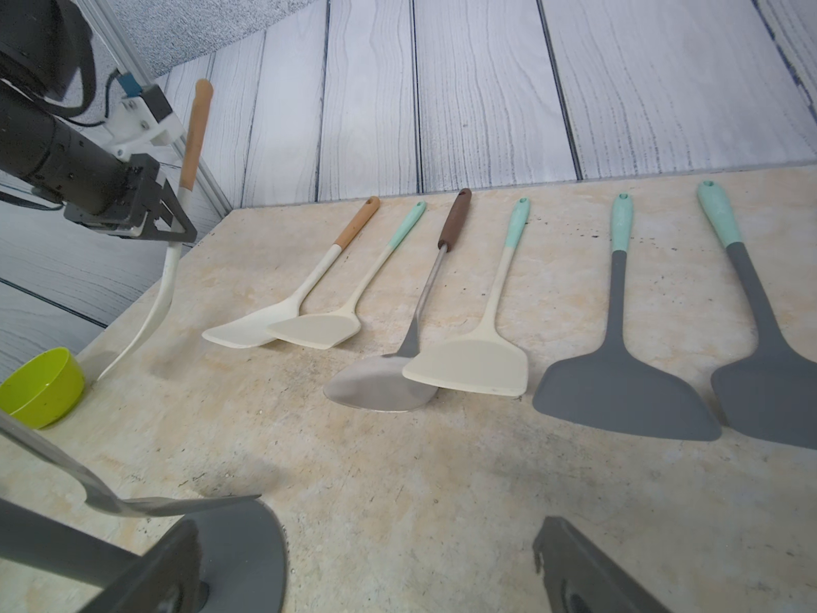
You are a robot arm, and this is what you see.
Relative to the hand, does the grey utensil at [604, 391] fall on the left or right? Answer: right
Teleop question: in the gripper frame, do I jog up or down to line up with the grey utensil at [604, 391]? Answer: down
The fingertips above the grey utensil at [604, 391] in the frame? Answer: no
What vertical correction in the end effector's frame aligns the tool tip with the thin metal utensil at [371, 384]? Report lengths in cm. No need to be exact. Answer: 9 cm down
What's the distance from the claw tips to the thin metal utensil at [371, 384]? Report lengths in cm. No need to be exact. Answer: 21 cm
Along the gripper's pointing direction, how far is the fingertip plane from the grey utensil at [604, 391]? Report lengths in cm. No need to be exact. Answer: 13 cm
